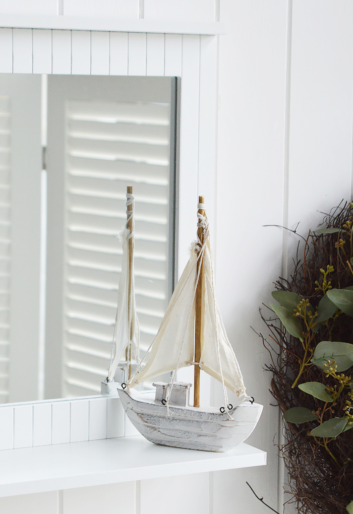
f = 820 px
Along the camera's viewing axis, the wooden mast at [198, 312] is 78.4 cm out.
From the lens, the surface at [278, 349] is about 89.2 cm away.
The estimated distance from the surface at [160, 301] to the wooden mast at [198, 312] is 6.0 cm.
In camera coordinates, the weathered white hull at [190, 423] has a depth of 76.7 cm.
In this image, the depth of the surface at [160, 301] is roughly 83.0 cm.
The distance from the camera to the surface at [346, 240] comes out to 85.0 cm.
